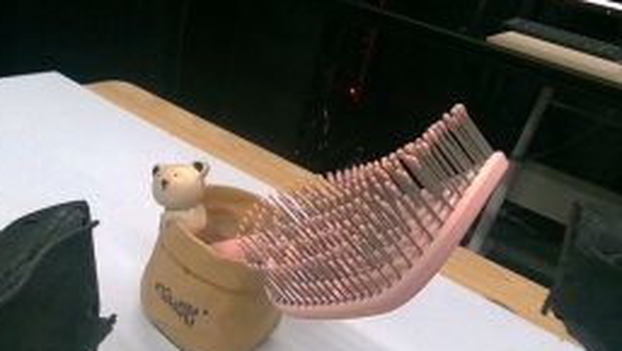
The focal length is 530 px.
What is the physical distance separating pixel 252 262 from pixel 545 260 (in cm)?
186.1

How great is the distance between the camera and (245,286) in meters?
0.263

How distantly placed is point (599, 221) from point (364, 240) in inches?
3.94

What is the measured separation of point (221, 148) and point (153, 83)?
99.3 cm

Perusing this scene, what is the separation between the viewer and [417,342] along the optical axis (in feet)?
1.149

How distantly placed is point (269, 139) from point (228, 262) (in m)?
1.491

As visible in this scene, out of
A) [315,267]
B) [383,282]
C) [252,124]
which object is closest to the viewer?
[383,282]

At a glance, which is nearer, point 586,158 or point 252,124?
point 586,158

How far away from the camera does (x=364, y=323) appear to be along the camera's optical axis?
355 millimetres

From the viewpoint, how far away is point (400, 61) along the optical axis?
5.898ft

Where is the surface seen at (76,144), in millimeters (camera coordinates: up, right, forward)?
(29, -220, 482)

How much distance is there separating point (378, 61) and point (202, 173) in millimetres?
1668

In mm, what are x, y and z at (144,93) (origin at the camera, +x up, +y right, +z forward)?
(108, -220, 683)

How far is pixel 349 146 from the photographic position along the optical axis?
1.999m

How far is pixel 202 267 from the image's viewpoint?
0.859 ft

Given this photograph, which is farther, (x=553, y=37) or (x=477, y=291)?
(x=553, y=37)

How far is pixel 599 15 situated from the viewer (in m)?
1.437

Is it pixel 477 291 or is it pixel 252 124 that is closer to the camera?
pixel 477 291

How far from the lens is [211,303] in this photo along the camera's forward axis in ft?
0.878

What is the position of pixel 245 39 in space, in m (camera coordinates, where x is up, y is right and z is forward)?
(0.420, -0.206, 1.638)

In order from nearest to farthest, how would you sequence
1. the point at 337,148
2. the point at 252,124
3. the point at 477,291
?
the point at 477,291, the point at 252,124, the point at 337,148

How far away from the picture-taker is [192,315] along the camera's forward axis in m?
0.275

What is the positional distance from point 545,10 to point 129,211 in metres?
1.430
